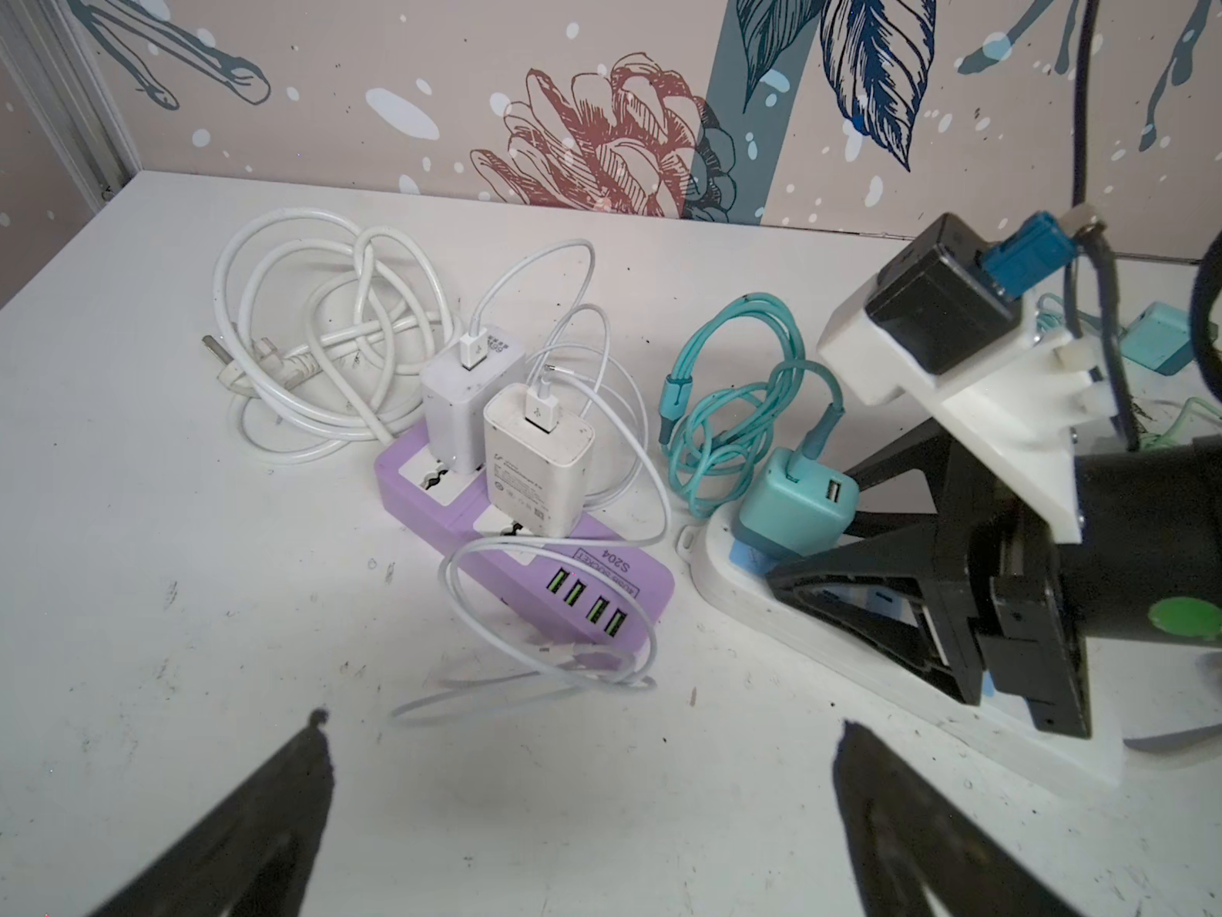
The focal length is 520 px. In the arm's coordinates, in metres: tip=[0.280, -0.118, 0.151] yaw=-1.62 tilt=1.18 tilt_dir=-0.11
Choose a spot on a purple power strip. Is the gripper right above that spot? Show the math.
Purple power strip: pixel (574, 614)
Going straight down, the gripper lands at: (533, 841)
Error right in the image ≈ 0.012 m
Error up in the image ≈ 0.075 m
Image right, in the arm's axes = (cos(yaw), sin(yaw)) = (cos(-1.62), sin(-1.62)) = (-0.049, -0.999)
Image up, in the arm's axes = (-sin(yaw), cos(yaw)) = (0.999, -0.049)
Move = error right × image right + error up × image up = 0.012 × (-0.049, -0.999) + 0.075 × (0.999, -0.049) = (0.074, -0.016) m
New position = tip + move = (0.280, -0.118) + (0.074, -0.016) = (0.354, -0.134) m
Length of the move = √(0.074² + (-0.016)²) = 0.076 m
Lined up (within 0.02 m)? 0.076 ≥ 0.02, so no
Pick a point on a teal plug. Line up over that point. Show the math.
Teal plug: pixel (794, 515)
Going straight down, the gripper lands at: (533, 841)
Error right in the image ≈ 0.107 m
Error up in the image ≈ 0.105 m
Image right, in the arm's axes = (cos(yaw), sin(yaw)) = (cos(-1.62), sin(-1.62)) = (-0.049, -0.999)
Image up, in the arm's axes = (-sin(yaw), cos(yaw)) = (0.999, -0.049)
Move = error right × image right + error up × image up = 0.107 × (-0.049, -0.999) + 0.105 × (0.999, -0.049) = (0.100, -0.112) m
New position = tip + move = (0.280, -0.118) + (0.100, -0.112) = (0.380, -0.230) m
Length of the move = √(0.100² + (-0.112)²) = 0.150 m
Already lined up (within 0.02 m)? 0.150 ≥ 0.02, so no
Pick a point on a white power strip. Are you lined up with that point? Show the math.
White power strip: pixel (1072, 765)
Going straight down, the gripper lands at: (533, 841)
Error right in the image ≈ 0.225 m
Error up in the image ≈ 0.023 m
Image right, in the arm's axes = (cos(yaw), sin(yaw)) = (cos(-1.62), sin(-1.62)) = (-0.049, -0.999)
Image up, in the arm's axes = (-sin(yaw), cos(yaw)) = (0.999, -0.049)
Move = error right × image right + error up × image up = 0.225 × (-0.049, -0.999) + 0.023 × (0.999, -0.049) = (0.012, -0.226) m
New position = tip + move = (0.280, -0.118) + (0.012, -0.226) = (0.292, -0.344) m
Length of the move = √(0.012² + (-0.226)²) = 0.226 m
Lined up (within 0.02 m)? 0.226 ≥ 0.02, so no
